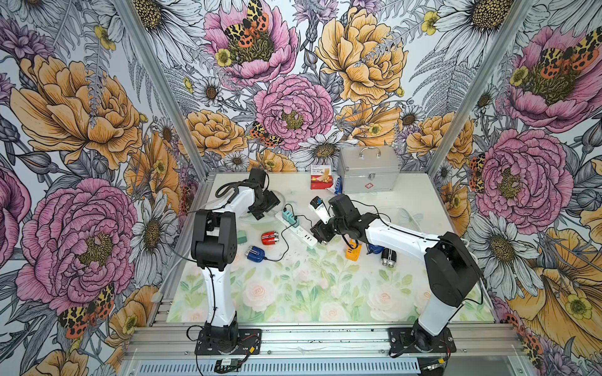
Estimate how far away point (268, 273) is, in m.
0.904
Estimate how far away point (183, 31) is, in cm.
78.8
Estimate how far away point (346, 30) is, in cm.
79.0
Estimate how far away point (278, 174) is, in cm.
125.7
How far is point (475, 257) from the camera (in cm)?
94.5
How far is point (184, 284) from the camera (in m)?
0.873
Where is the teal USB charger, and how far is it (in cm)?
(287, 216), 98.8 cm
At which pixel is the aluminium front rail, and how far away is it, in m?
(186, 342), 0.749 m
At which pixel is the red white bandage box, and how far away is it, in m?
(321, 177), 1.172 m
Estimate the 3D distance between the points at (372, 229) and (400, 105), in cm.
62.7
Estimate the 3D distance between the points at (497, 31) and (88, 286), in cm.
143.7
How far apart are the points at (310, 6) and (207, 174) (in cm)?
89.0
